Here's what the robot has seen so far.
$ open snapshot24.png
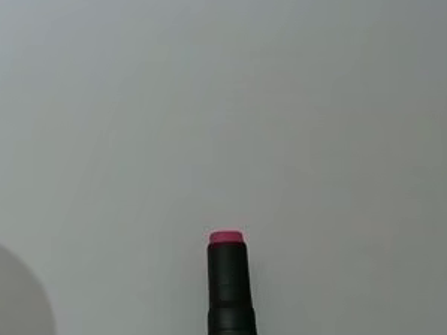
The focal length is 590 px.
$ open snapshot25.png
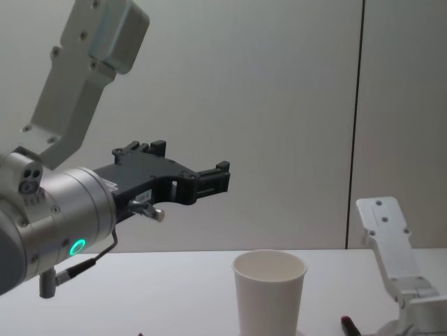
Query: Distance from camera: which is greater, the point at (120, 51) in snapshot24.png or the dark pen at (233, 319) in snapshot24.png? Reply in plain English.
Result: Between the point at (120, 51) in snapshot24.png and the dark pen at (233, 319) in snapshot24.png, the more distant from the lens is the point at (120, 51) in snapshot24.png.
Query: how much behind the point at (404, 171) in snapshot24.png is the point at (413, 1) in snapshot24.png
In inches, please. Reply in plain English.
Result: The point at (413, 1) in snapshot24.png is farther from the camera than the point at (404, 171) in snapshot24.png by 2.7 inches.
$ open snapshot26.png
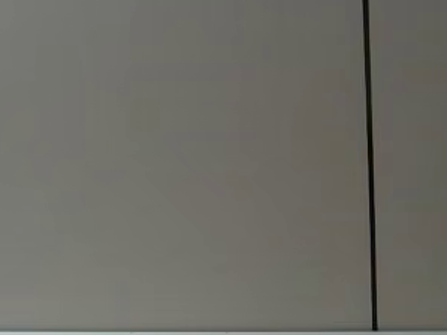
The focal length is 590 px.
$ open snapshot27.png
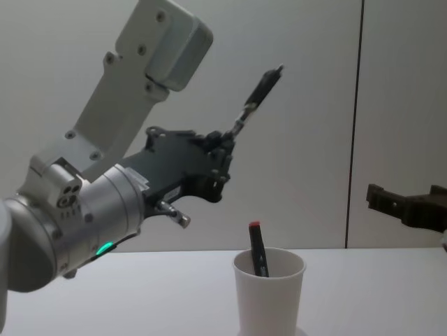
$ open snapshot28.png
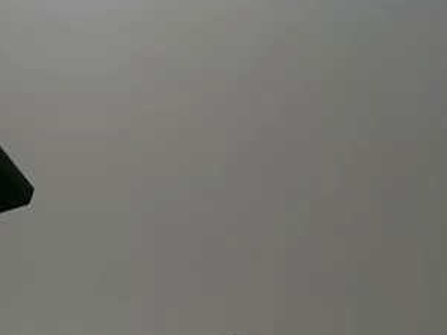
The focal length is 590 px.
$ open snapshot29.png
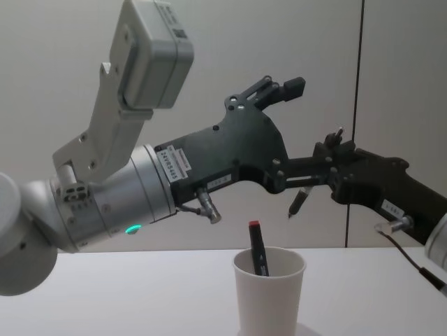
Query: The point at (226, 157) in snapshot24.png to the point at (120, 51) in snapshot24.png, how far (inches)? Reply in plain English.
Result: The point at (226, 157) in snapshot24.png and the point at (120, 51) in snapshot24.png are 3.0 inches apart.
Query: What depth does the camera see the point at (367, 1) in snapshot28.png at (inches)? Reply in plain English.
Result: The point at (367, 1) in snapshot28.png is at a depth of 18.6 inches.
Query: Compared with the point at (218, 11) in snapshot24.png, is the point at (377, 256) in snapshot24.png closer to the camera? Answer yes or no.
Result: yes
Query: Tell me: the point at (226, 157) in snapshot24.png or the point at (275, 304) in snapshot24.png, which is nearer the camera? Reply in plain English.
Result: Comparing how far the point at (226, 157) in snapshot24.png and the point at (275, 304) in snapshot24.png are from the camera, the nearer is the point at (275, 304) in snapshot24.png.
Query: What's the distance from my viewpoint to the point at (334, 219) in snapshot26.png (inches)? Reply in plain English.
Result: The camera sees the point at (334, 219) in snapshot26.png at a depth of 19.4 inches.
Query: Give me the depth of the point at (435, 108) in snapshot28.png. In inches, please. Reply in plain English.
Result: The depth of the point at (435, 108) in snapshot28.png is 17.7 inches.
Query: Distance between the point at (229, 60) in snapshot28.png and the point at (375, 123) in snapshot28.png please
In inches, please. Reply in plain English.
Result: Going straight from the point at (229, 60) in snapshot28.png to the point at (375, 123) in snapshot28.png covers 5.7 inches.
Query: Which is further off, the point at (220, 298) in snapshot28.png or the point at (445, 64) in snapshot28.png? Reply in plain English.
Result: When the point at (220, 298) in snapshot28.png and the point at (445, 64) in snapshot28.png are compared by camera distance, the farther is the point at (220, 298) in snapshot28.png.
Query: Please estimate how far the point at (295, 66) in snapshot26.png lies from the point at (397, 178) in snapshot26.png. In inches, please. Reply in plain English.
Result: The direct distance between the point at (295, 66) in snapshot26.png and the point at (397, 178) in snapshot26.png works out to 4.8 inches.
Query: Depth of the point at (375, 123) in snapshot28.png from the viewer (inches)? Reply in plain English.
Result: The depth of the point at (375, 123) in snapshot28.png is 18.5 inches.
